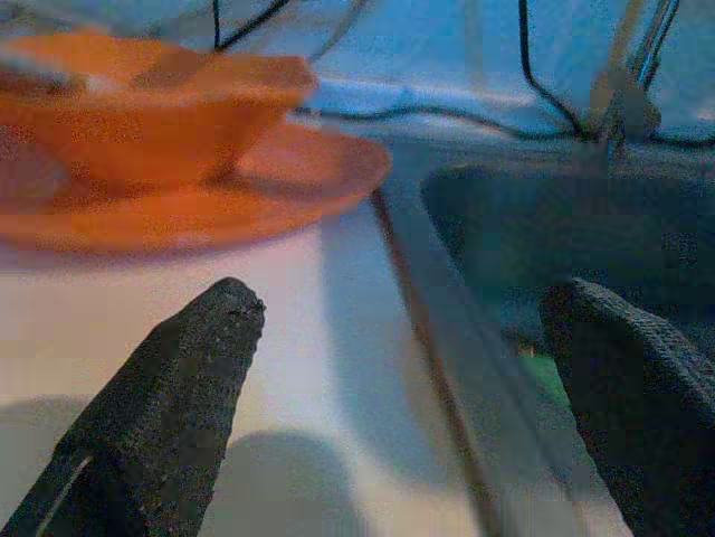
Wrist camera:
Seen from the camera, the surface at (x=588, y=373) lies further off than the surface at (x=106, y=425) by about 2.5 cm.
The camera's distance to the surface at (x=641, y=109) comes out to 38.7 cm.
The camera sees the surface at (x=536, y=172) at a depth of 38.1 cm.
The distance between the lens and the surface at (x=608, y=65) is 44.2 cm.
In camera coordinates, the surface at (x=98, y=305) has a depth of 15.2 cm.
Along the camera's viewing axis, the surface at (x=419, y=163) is 33.4 cm out.
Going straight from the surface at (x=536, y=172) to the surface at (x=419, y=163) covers 11.6 cm.
